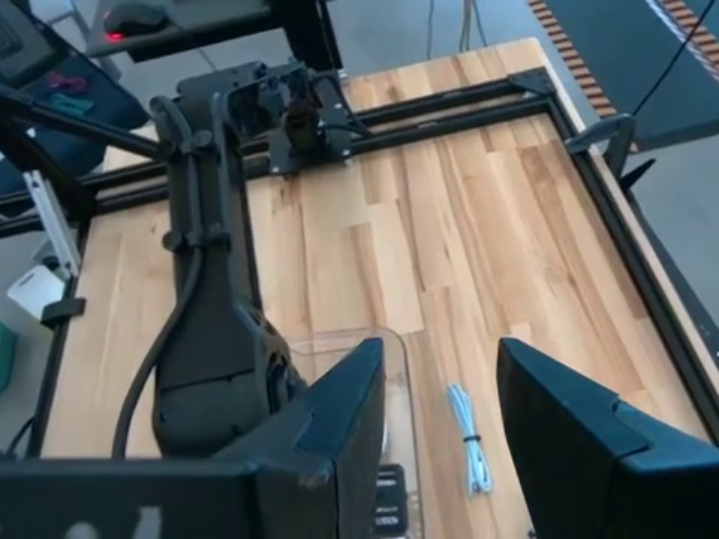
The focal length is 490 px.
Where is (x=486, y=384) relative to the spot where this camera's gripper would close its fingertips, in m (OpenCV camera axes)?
(0.120, 0.107, 0.421)

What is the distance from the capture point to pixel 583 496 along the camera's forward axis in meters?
0.066

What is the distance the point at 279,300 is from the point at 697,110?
1.896 meters

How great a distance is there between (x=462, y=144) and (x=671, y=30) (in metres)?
1.982

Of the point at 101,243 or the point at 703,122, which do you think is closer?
the point at 101,243

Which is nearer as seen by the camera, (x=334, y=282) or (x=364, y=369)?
(x=364, y=369)

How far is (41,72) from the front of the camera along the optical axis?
166.0 centimetres

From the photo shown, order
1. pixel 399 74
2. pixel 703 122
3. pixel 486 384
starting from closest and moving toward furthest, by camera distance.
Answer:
pixel 486 384 → pixel 399 74 → pixel 703 122

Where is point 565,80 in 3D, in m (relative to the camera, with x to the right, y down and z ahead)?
(0.865, -0.796, 1.989)

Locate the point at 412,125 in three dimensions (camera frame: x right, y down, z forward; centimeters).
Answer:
(8.3, -22.4, 75.6)

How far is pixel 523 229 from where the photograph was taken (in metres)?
0.624

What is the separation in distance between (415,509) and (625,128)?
0.555m

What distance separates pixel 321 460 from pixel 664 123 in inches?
84.26

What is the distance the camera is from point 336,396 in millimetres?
76

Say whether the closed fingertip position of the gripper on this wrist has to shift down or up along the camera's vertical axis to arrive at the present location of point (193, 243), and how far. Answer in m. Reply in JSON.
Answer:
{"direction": "up", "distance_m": 0.035}

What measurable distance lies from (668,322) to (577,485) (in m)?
0.540

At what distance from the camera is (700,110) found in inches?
69.17

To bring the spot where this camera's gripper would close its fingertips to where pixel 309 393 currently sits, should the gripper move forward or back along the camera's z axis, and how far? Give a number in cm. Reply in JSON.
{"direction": "back", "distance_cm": 3.0}

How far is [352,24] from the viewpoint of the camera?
2441 mm

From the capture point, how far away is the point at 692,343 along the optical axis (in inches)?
19.25

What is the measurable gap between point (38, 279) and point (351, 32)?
5.653 ft

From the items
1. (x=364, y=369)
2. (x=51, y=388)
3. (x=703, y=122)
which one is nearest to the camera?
(x=364, y=369)

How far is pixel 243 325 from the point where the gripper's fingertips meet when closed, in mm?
195

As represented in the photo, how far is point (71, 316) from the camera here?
0.701 m

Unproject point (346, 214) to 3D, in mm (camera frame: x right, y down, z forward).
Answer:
(-17, -77, 698)

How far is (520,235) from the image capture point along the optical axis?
0.619 m

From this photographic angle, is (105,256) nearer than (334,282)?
No
